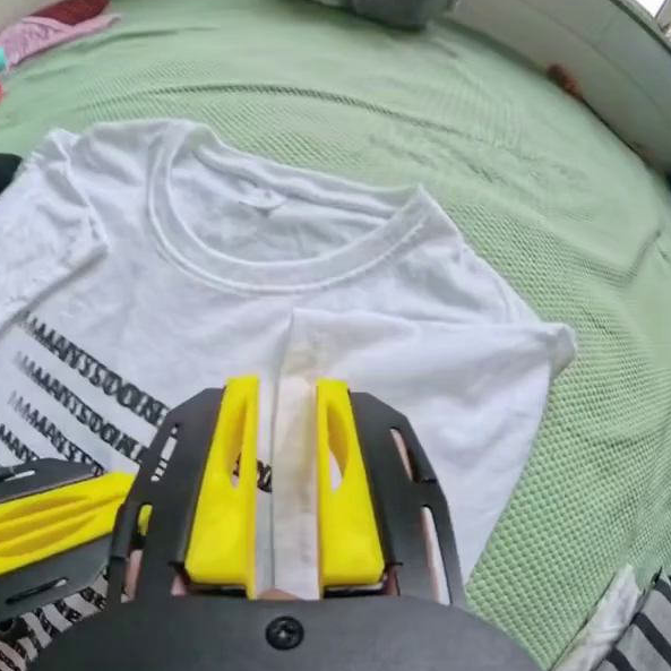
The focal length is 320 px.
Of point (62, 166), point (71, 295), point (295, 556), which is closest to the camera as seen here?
point (295, 556)

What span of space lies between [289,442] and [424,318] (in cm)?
14.7

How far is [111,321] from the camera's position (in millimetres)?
217

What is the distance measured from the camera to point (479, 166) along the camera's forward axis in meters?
0.351

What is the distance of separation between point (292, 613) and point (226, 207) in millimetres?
289

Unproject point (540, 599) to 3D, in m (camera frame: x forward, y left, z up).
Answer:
(0.194, -0.206, -0.230)

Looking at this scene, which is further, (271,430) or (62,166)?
(62,166)

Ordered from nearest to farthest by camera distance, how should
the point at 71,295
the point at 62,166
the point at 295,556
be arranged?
1. the point at 295,556
2. the point at 71,295
3. the point at 62,166

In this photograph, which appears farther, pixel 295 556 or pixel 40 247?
pixel 40 247

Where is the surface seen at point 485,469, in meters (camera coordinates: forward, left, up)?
(0.227, -0.125, -0.102)

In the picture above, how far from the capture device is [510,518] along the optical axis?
216 millimetres

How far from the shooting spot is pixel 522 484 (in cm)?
22.7

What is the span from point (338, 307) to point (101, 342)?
19.4cm

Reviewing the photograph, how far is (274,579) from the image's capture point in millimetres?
174

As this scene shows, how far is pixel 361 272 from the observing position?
263 millimetres

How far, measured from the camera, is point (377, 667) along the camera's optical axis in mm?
32

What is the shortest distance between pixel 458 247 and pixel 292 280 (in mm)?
162

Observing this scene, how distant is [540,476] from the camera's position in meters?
0.232

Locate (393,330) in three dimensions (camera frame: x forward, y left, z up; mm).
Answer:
(252, -46, 4)

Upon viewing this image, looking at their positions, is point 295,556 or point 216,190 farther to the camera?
point 216,190

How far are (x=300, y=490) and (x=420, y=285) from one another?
0.627 ft

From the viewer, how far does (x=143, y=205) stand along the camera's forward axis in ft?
0.825

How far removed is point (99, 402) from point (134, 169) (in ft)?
0.773
